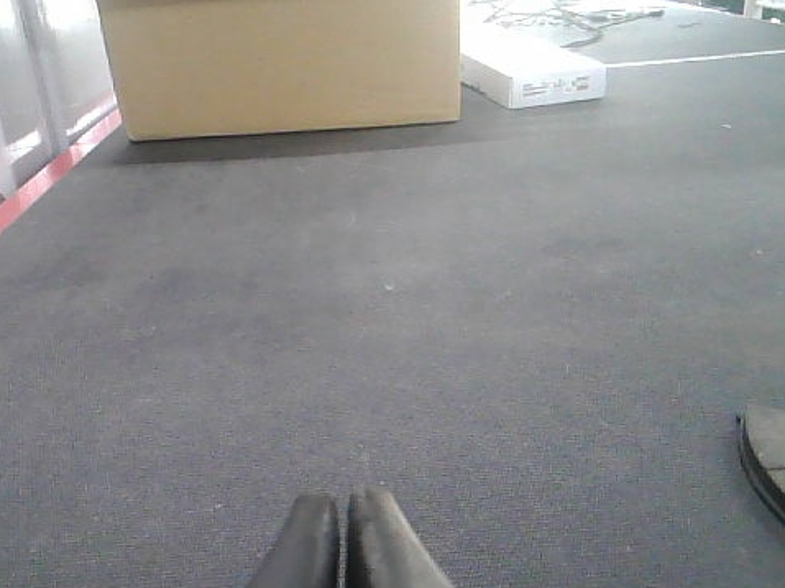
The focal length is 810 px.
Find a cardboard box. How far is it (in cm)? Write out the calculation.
Position in the image: (278, 55)
Edges: (110, 63), (459, 63)
Apparent span = 459 − 110 = 349 px
Physical span ≈ 45.8 cm
Depth = focal length × physical span ÷ apparent span = 810 × 45.8 ÷ 349 = 106.3 cm
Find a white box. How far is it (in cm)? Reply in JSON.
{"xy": [536, 69], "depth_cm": 114.0}
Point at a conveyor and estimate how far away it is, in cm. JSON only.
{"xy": [332, 299], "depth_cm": 59.3}
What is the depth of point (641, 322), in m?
0.524
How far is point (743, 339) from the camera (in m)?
0.496
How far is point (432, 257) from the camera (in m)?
0.657
